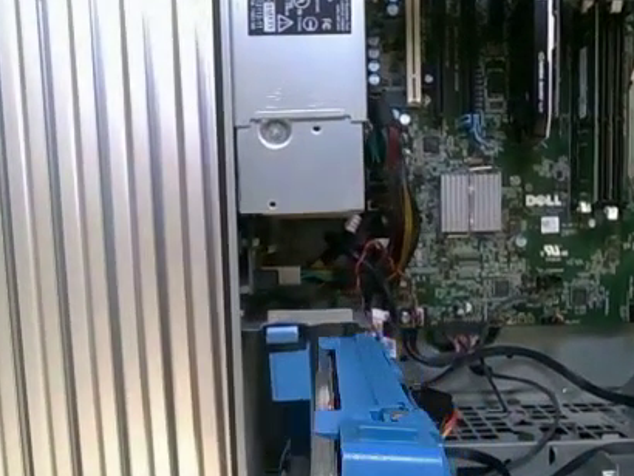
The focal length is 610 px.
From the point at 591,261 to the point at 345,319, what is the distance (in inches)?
9.24

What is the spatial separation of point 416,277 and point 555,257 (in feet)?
0.346

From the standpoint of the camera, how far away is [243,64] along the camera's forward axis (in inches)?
12.02

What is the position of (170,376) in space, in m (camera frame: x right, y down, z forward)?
(-0.118, 0.112, 0.480)

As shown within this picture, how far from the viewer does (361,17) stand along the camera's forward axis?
0.306m

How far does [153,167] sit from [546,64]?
288 mm

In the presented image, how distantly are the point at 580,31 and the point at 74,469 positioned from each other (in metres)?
0.515

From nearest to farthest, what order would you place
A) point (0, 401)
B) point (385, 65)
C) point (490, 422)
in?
point (490, 422) → point (385, 65) → point (0, 401)

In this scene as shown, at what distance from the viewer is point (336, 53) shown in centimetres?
30.6

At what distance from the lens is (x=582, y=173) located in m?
0.448

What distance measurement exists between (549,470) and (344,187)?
226 millimetres

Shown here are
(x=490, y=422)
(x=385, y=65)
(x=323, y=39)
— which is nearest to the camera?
(x=323, y=39)

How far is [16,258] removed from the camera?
475 mm

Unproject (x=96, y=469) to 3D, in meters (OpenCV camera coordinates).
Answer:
(-0.180, 0.188, 0.477)

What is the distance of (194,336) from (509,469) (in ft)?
0.833

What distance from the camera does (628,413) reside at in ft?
1.342

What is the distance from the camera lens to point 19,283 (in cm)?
47.5

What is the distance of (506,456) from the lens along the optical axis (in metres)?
0.372

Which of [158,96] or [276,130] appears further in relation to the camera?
[158,96]

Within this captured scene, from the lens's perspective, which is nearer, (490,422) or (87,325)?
(490,422)

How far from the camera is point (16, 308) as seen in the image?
0.480 m

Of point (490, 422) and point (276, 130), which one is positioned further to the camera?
point (490, 422)

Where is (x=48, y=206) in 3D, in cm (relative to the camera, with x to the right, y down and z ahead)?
(-20.9, -2.4, 47.3)
